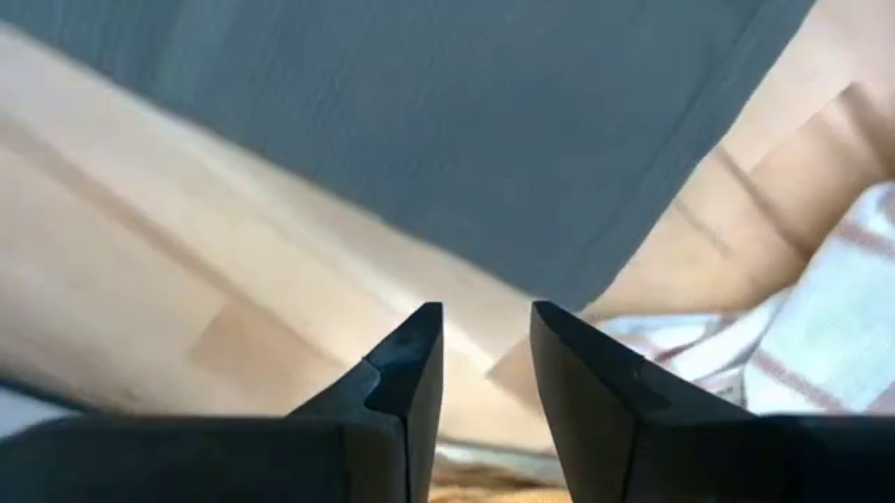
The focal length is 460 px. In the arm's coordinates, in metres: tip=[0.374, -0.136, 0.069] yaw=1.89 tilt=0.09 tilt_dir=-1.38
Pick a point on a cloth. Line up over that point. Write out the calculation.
Cloth: pixel (511, 120)
Spot straight below the gripper: (488, 233)
Gap right in the image ≈ 0.006 m
Gap up in the image ≈ 0.043 m
Image right, in the arm's axes = (cos(yaw), sin(yaw)) = (cos(1.89), sin(1.89)) = (-0.314, 0.949)
Image up, in the arm's axes = (-sin(yaw), cos(yaw)) = (-0.949, -0.314)
Move = gap right × image right + gap up × image up = 0.006 × (-0.314, 0.949) + 0.043 × (-0.949, -0.314) = (-0.043, -0.008) m
Goal = tip + move = (0.374, -0.136) + (-0.043, -0.008) = (0.331, -0.144) m
Distance to move = √((-0.043)² + (-0.008)²) = 0.044 m
Lined up before the move (within 0.02 m)? 0.044 ≥ 0.02, so no
